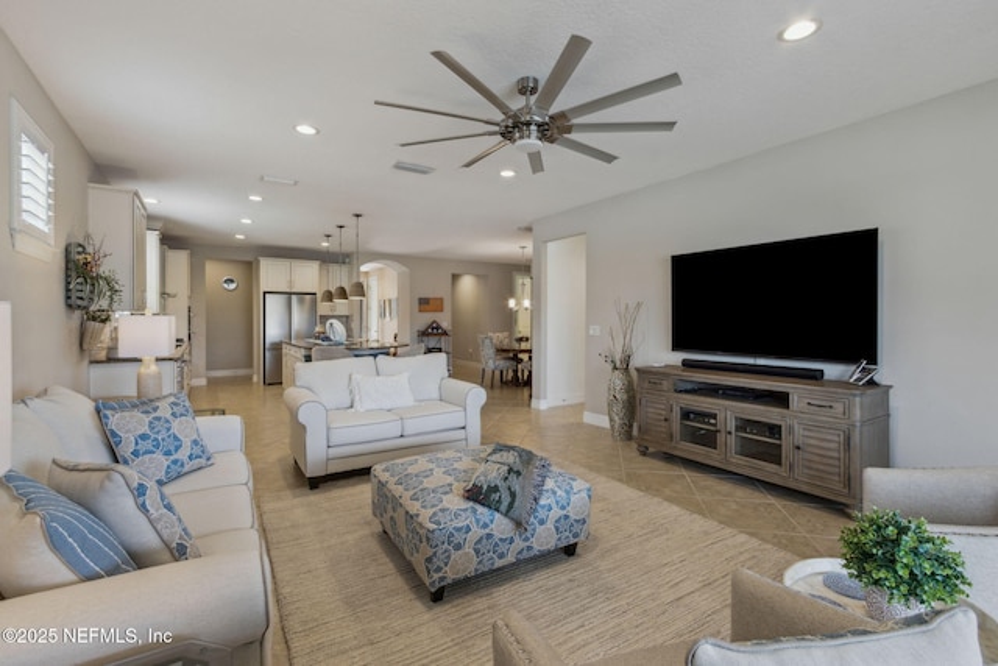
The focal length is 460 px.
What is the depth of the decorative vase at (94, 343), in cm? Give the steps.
Endpoints: (95, 321), (95, 361)
Physical size ≈ 31.3 cm
Size in pixels = 361 − 321 = 40 px
Depth = focal length × physical size ÷ size in pixels = 460 × 31.3 ÷ 40 = 359.9 cm
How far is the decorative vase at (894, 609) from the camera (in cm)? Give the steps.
Endpoints: (864, 589), (926, 610)
Physical size ≈ 16.8 cm
Size in pixels = √((926 − 864)² + (610 − 589)²) = 65 px
Depth = focal length × physical size ÷ size in pixels = 460 × 16.8 ÷ 65 = 118.9 cm
